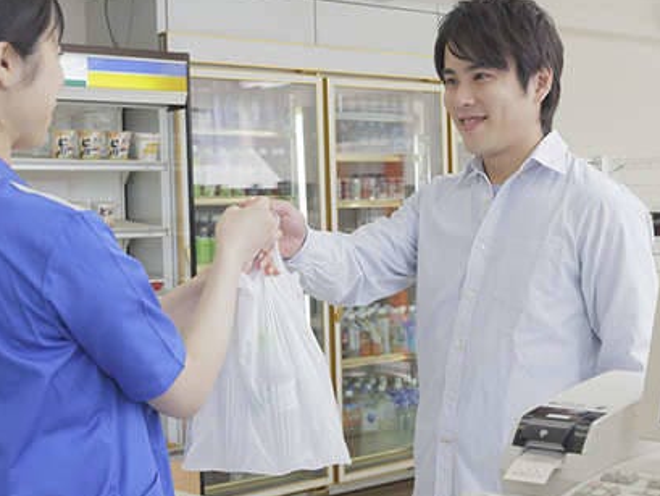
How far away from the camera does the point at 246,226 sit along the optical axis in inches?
65.4

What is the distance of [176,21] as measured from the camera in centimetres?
543

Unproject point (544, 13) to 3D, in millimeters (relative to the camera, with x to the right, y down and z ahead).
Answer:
(402, -438, 2179)

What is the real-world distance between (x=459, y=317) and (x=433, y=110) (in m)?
4.47

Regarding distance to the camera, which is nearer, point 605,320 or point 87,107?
point 605,320

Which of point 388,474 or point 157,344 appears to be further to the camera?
point 388,474

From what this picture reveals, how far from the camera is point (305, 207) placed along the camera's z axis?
5.97 metres

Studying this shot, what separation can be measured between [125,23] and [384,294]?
140 inches

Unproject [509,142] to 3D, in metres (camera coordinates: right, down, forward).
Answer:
(0.33, -0.19, 2.15)

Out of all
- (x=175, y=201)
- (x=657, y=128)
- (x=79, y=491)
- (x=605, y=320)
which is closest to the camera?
(x=79, y=491)

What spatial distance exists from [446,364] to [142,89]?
127 inches

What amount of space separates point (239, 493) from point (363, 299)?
131 inches

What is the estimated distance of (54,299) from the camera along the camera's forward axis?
133 cm

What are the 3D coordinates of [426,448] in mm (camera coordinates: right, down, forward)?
(178, 368, 2154)

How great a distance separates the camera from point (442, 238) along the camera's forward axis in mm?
2238

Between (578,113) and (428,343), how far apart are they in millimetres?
6480

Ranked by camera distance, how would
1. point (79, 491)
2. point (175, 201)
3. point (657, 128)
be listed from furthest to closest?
point (657, 128) > point (175, 201) > point (79, 491)

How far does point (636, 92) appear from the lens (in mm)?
8836

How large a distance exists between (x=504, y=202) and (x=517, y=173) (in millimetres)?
58

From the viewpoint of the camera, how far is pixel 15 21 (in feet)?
4.48

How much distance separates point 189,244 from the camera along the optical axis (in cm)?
530

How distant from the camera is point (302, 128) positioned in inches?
236

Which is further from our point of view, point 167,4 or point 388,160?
point 388,160
